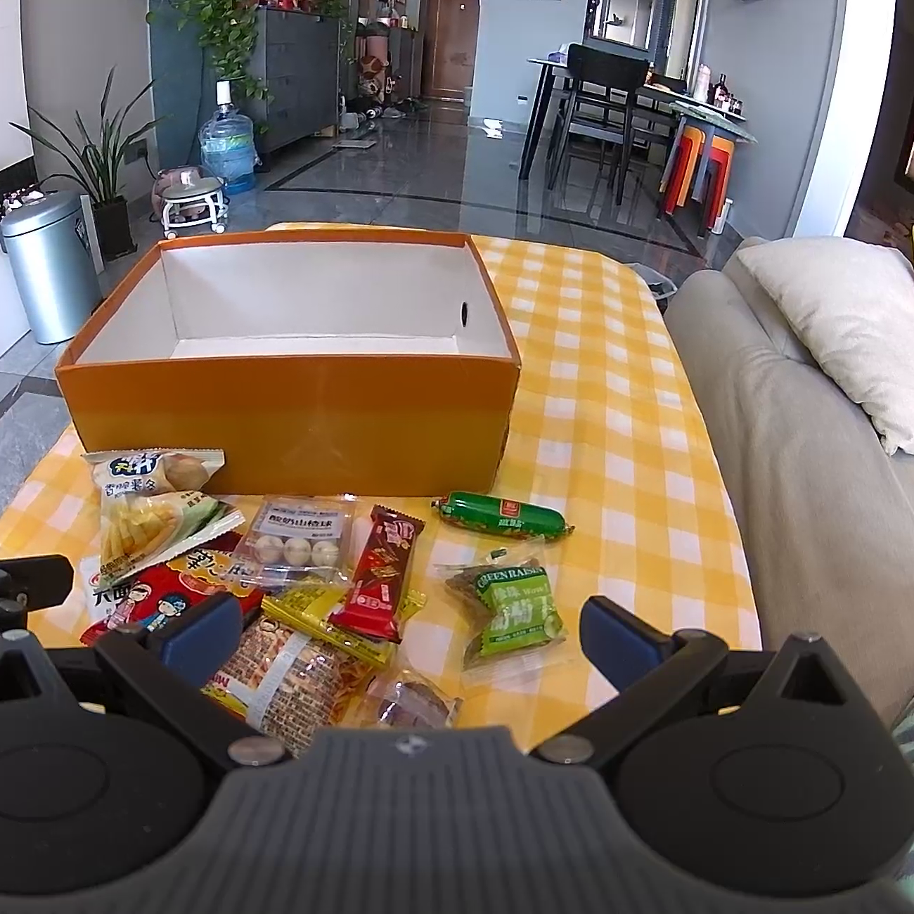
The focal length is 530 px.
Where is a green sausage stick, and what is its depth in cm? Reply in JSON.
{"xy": [465, 509], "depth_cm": 34.4}
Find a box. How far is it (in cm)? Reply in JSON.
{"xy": [340, 360], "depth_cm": 28.8}
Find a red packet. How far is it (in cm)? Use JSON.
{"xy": [371, 604], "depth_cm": 25.4}
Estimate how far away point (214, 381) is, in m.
0.29
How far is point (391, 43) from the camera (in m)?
3.92
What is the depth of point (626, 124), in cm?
223.9
